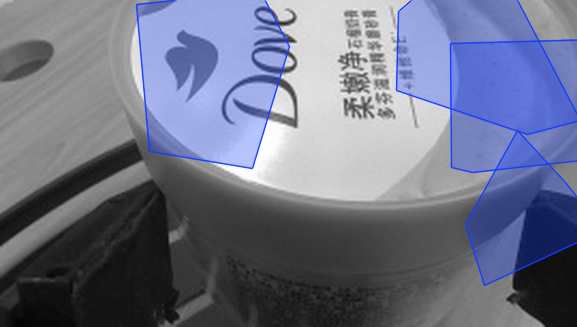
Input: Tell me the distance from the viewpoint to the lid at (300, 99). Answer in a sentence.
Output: Seen from the camera, the lid at (300, 99) lies at a depth of 7.6 cm.
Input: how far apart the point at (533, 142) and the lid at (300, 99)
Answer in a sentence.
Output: The point at (533, 142) and the lid at (300, 99) are 3.7 cm apart.
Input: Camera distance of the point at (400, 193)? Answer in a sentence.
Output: Along the camera's viewing axis, the point at (400, 193) is 6.4 cm out.
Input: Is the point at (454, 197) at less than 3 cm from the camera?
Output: No
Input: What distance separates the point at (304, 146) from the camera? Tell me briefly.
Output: The depth at the point at (304, 146) is 7.0 cm.
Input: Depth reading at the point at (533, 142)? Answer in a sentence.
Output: The distance between the lens and the point at (533, 142) is 7.1 cm.
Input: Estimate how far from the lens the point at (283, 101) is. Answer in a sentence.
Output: The z-distance from the camera to the point at (283, 101) is 7.6 cm.
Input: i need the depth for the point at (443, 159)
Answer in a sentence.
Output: The distance from the camera to the point at (443, 159) is 6.9 cm.
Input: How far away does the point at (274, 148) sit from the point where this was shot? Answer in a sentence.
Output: The point at (274, 148) has a depth from the camera of 7.0 cm.
